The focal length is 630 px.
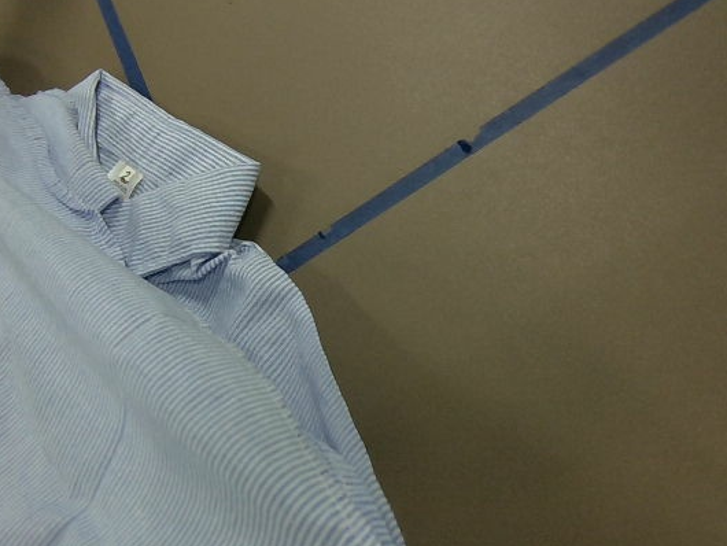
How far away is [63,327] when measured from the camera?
273 mm

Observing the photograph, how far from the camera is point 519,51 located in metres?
0.296

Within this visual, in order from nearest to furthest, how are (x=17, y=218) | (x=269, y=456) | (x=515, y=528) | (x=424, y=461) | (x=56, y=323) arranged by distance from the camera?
(x=269, y=456) < (x=515, y=528) < (x=424, y=461) < (x=56, y=323) < (x=17, y=218)

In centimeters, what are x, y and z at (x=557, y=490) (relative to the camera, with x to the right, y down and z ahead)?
(6.5, 7.3, 21.4)

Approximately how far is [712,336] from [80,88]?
36.0 centimetres

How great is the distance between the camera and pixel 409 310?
0.261 m

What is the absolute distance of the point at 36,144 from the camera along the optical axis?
14.48 inches

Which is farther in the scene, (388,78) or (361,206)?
(388,78)

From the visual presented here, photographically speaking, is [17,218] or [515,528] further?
[17,218]

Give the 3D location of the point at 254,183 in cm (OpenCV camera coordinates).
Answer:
(-5.3, -4.4, 30.8)

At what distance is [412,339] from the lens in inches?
10.08

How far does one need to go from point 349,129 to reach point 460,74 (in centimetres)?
5.8

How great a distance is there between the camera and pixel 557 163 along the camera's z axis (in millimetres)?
266

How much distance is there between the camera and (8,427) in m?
0.282

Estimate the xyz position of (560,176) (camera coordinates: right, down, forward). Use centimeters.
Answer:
(8.0, -3.9, 26.3)

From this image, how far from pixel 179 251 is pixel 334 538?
0.575 feet

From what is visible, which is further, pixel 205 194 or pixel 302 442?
pixel 205 194

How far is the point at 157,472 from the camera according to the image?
0.768 feet

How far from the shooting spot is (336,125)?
31.5cm

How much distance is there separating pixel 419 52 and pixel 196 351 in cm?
18.6

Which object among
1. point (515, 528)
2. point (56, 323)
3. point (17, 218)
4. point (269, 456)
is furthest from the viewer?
point (17, 218)

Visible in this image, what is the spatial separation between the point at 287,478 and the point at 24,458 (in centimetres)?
15.3

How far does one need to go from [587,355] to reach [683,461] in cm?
4.5
